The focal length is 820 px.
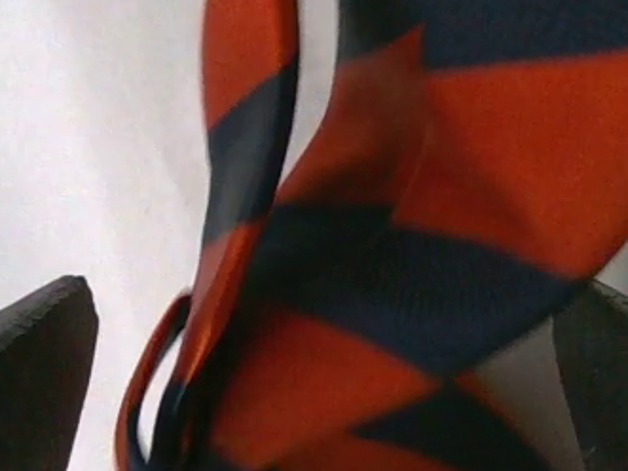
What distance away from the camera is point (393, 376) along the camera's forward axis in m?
0.107

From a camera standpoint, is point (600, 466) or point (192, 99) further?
point (192, 99)

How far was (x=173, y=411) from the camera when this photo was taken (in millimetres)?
127

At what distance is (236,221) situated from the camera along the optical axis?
0.370 feet

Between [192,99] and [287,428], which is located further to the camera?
[192,99]

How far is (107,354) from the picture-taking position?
10.49 inches

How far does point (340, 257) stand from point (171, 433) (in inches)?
1.53

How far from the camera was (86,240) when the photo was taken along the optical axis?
10.09 inches

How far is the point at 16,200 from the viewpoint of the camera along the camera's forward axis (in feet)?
0.891

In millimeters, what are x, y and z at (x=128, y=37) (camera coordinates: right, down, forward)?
(-51, -55, 223)

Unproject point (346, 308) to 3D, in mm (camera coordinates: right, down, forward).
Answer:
(4, 10, 112)

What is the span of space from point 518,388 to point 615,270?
37 millimetres

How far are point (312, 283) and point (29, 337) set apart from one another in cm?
4.2

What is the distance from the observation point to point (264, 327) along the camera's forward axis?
0.401 feet

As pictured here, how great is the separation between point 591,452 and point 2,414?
0.289 ft

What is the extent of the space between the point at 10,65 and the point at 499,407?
17.9cm

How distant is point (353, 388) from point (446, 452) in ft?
0.207

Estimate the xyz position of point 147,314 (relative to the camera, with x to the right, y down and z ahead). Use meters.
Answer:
(-0.051, 0.024, 0.250)

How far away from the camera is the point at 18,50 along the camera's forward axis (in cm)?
25.0

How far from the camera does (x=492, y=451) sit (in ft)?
0.545
